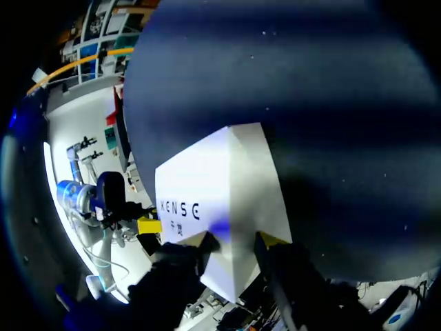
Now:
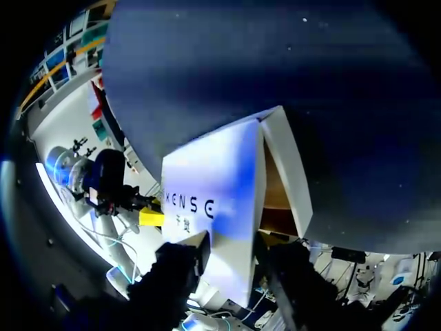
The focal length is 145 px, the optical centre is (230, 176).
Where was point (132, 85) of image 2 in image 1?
[146, 97]
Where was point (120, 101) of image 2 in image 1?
[133, 110]
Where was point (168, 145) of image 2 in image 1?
[163, 156]
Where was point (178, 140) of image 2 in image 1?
[171, 151]
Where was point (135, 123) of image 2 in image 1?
[141, 133]
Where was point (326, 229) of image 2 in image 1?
hidden
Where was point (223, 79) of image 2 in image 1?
[209, 93]
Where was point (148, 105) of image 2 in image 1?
[154, 116]
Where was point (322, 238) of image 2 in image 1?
hidden
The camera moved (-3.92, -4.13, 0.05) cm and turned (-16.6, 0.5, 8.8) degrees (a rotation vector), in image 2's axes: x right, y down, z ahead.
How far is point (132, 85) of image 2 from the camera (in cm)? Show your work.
Same point in image 1: (146, 97)
Lens distortion: too large to triangulate
Depth by eye ≈ 22.4 cm
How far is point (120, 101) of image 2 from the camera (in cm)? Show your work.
Same point in image 1: (133, 110)
Lens distortion: too large to triangulate
Depth by eye ≈ 33.2 cm
